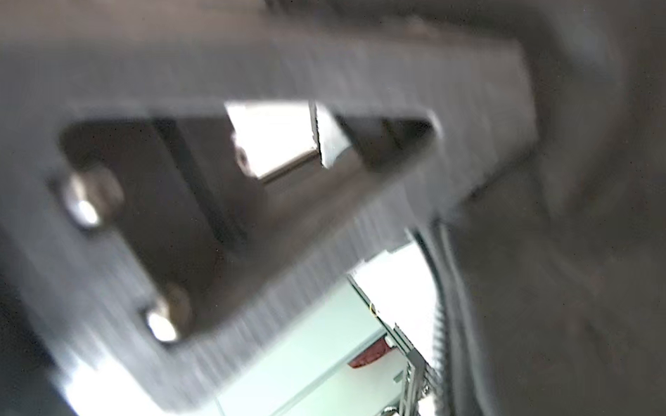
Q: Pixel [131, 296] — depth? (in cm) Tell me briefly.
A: Measured from the camera, pixel [131, 296] is 8.0cm away.
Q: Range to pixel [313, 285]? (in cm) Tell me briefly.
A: From the viewpoint of this photo, pixel [313, 285] is 8.2cm away.
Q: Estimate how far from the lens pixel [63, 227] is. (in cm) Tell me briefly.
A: From where the picture was taken, pixel [63, 227] is about 7.2cm away.
